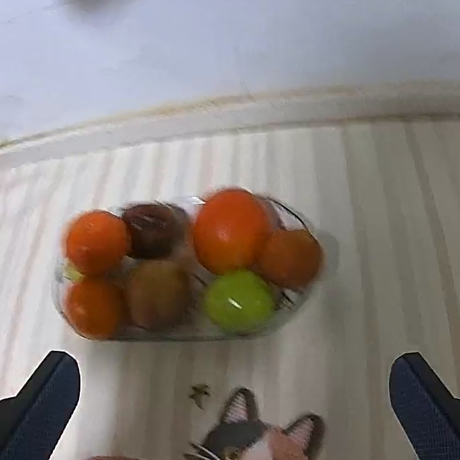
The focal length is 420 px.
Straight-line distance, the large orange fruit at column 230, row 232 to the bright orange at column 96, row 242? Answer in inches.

4.7 in

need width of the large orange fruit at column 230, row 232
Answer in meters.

0.065 m

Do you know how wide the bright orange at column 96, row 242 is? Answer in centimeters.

6.1 cm

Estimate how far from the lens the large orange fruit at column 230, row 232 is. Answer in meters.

0.361 m

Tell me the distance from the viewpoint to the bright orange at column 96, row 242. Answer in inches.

13.9 in

